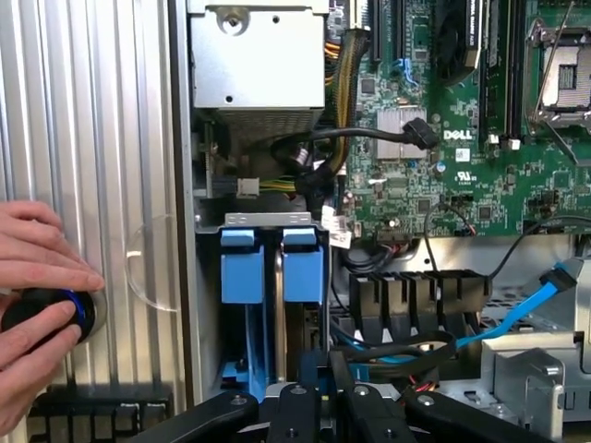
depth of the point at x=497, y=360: 26cm
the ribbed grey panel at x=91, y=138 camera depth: 33cm
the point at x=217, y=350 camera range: 25cm
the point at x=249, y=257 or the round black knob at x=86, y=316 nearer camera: the point at x=249, y=257
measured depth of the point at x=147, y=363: 35cm
